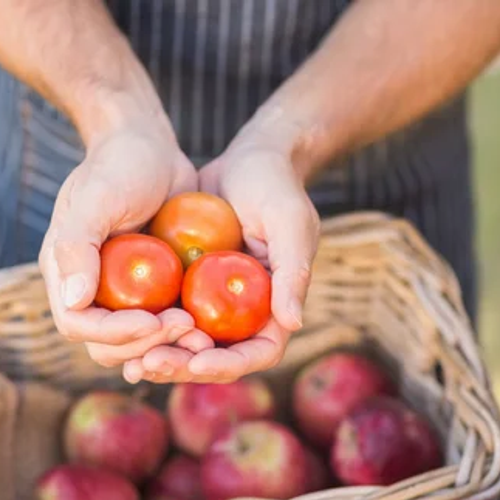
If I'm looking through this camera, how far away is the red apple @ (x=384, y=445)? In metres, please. Around 1.233 m.
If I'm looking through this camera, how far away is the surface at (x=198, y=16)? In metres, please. Around 1.383 m.
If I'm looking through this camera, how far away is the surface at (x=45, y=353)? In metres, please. Around 1.353 m.
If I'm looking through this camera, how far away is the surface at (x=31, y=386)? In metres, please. Around 1.323 m.
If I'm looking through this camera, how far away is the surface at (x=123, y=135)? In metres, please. Around 1.198 m.
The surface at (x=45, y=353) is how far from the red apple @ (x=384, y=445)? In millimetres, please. Approximately 283 mm.
